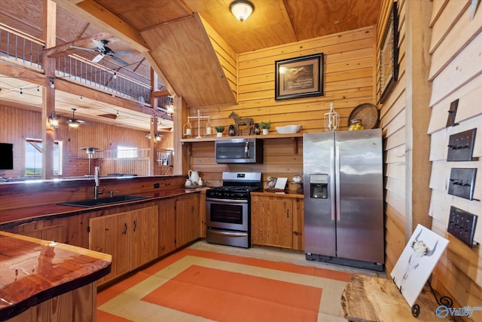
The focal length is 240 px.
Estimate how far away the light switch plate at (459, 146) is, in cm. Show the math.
Opposite edges: (462, 131), (462, 161)
Real size ≈ 12.8 cm
Apparent size = 161 - 131 = 30 px
Distance from the camera = focal length × real size / apparent size = 240 × 12.8 / 30 = 102.4 cm
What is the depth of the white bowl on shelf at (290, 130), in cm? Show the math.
Opposite edges: (275, 130), (301, 128)
Real size ≈ 40.3 cm
Apparent size = √((301 - 275)² + (130 - 128)²) = 26 px
Distance from the camera = focal length × real size / apparent size = 240 × 40.3 / 26 = 372.0 cm
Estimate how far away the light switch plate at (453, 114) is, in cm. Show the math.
Opposite edges: (454, 100), (451, 126)
Real size ≈ 12.2 cm
Apparent size = √((454 - 451)² + (126 - 100)²) = 26 px
Distance from the camera = focal length × real size / apparent size = 240 × 12.2 / 26 = 112.6 cm
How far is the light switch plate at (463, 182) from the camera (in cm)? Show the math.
Opposite edges: (464, 167), (460, 197)
Real size ≈ 12.8 cm
Apparent size = √((464 - 460)² + (197 - 167)²) = 30 px
Distance from the camera = focal length × real size / apparent size = 240 × 12.8 / 30 = 102.4 cm
